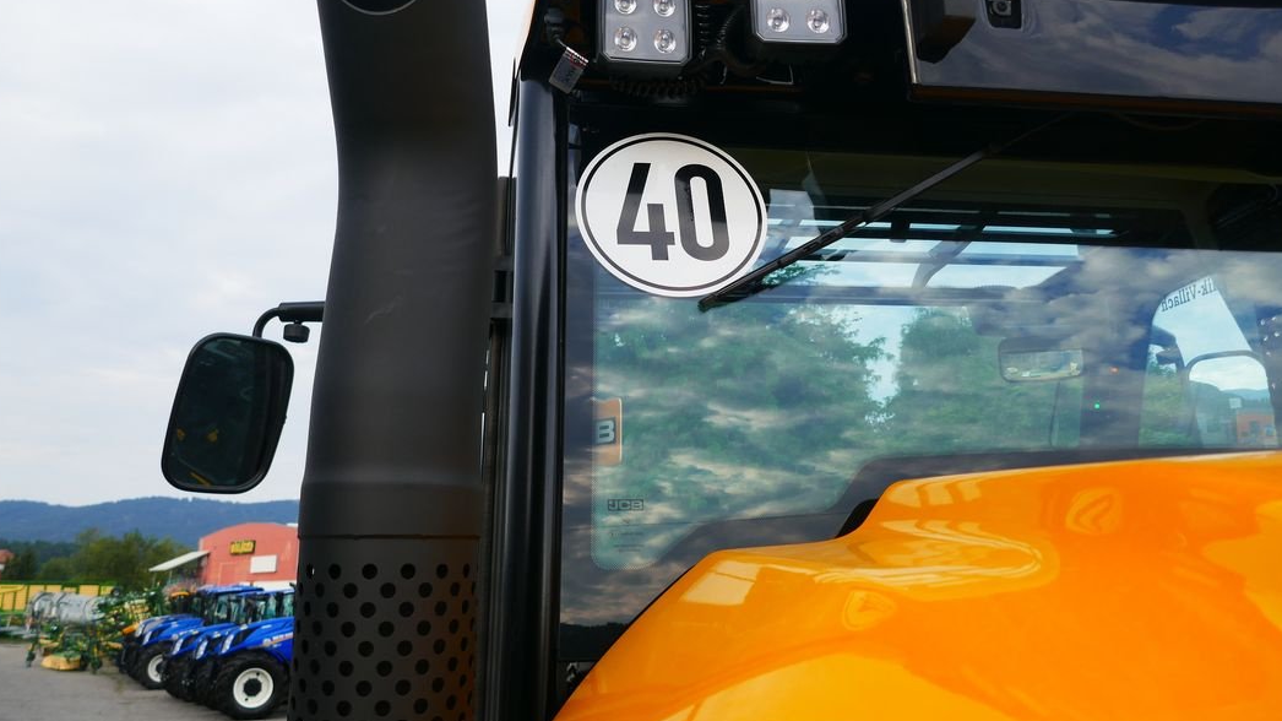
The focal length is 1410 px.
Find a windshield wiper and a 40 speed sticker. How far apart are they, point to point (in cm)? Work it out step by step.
Windshield wiper: at (853, 223), depth ≈ 151.2 cm
40 speed sticker: at (669, 215), depth ≈ 148.2 cm
Gap in the image plane ≈ 19.8 cm
Depth gap = 151.2 − 148.2 = 3.0 cm
Distance = √(gap in the image plane² + depth gap²) = √(19.8² + 3.0²) = 20.0 cm
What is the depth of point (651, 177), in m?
1.49
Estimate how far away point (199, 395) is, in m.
1.45
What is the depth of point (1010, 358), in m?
1.50
